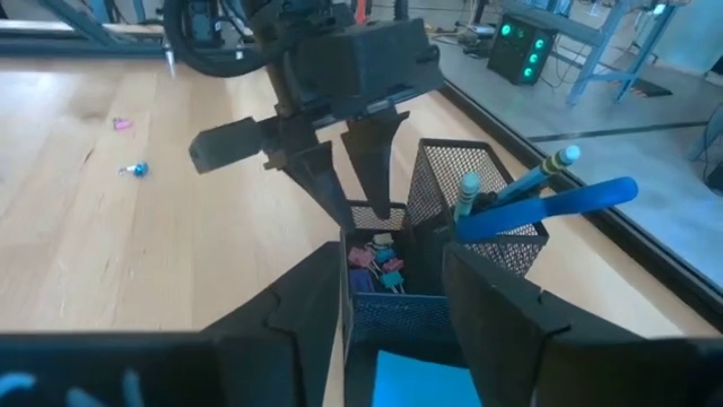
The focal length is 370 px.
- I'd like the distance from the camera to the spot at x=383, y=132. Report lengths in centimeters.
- Roughly 26.7 centimeters.
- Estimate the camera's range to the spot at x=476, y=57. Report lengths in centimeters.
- Roughly 384.6 centimeters.
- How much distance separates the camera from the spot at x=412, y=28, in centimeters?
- Roughly 20.7 centimeters.
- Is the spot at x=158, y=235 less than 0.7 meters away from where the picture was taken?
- Yes.
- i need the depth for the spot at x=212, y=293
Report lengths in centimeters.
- Roughly 26.3 centimeters.
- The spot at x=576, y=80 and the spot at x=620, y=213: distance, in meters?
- Roughly 3.409 meters.
